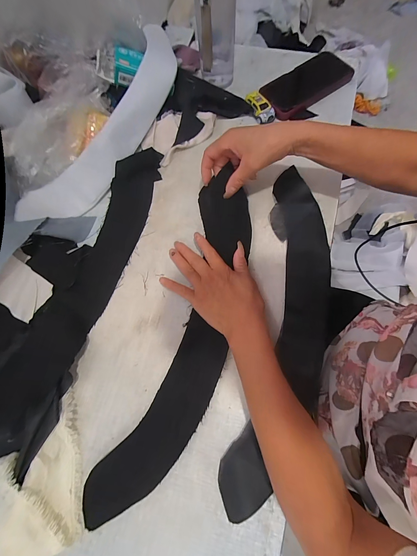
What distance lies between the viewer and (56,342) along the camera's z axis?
0.332 metres

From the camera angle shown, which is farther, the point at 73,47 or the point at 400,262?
the point at 400,262

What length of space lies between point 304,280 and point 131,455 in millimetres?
419

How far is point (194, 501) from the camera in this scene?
29.0 cm

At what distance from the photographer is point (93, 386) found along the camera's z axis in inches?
13.22

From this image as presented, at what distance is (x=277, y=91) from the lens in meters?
0.441

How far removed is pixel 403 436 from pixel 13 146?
59.1 centimetres

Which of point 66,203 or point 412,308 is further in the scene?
point 66,203

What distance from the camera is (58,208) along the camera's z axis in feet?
1.291

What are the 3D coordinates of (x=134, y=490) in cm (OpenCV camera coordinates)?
(-8.5, 24.4, 28.9)

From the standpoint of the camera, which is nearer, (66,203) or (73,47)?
(66,203)

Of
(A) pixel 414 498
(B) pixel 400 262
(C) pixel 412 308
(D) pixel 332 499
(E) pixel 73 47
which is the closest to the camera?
(A) pixel 414 498

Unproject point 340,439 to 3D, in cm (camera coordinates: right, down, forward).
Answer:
(16.7, 20.4, 31.8)

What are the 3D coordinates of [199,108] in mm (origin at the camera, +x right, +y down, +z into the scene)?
(-15, -296, 439)

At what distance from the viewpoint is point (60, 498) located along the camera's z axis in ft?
0.975

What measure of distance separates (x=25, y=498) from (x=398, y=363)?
426 mm

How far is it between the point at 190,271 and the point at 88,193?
0.717 ft

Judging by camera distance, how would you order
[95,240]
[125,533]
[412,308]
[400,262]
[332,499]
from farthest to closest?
[400,262] → [95,240] → [125,533] → [412,308] → [332,499]

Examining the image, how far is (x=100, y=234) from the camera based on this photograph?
1.319ft

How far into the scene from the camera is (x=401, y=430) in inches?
8.01

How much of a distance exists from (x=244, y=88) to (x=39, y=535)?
724mm

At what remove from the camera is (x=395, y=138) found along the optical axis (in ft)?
0.981

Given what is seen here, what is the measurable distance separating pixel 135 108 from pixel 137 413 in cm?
47.5
